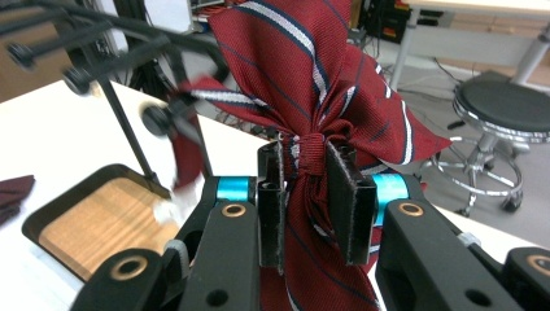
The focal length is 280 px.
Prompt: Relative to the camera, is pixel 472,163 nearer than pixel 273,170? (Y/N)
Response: N

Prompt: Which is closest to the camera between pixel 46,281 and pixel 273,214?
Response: Pixel 273,214

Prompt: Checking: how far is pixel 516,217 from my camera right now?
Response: Around 105 centimetres

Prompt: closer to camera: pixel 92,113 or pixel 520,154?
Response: Pixel 92,113

